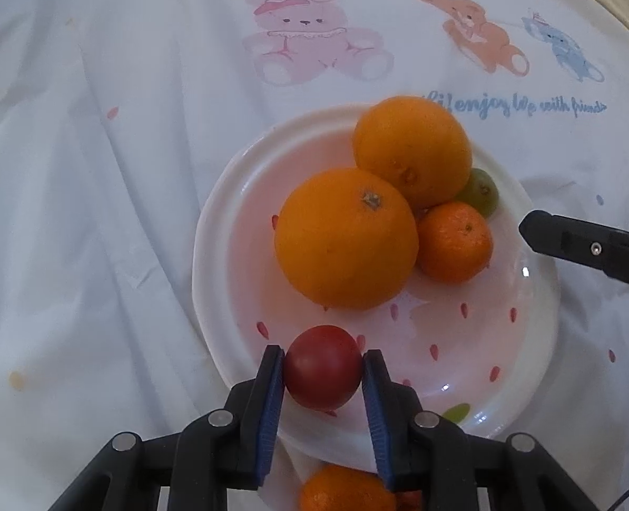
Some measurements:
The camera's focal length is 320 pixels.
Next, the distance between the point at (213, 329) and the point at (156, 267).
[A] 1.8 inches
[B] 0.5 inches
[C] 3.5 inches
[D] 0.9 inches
[A] 1.8 inches
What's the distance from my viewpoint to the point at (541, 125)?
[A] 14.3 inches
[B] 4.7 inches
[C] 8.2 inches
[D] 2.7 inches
[C] 8.2 inches
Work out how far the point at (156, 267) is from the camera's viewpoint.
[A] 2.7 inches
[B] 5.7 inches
[B] 5.7 inches
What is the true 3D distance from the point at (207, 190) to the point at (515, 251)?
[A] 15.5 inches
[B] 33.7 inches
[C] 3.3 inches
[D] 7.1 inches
[D] 7.1 inches
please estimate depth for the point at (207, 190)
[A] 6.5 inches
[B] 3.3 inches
[A] 6.5 inches
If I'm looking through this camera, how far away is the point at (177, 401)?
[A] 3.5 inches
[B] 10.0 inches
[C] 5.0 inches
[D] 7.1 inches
[C] 5.0 inches
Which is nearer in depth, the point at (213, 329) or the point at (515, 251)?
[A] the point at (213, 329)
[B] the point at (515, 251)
[A] the point at (213, 329)
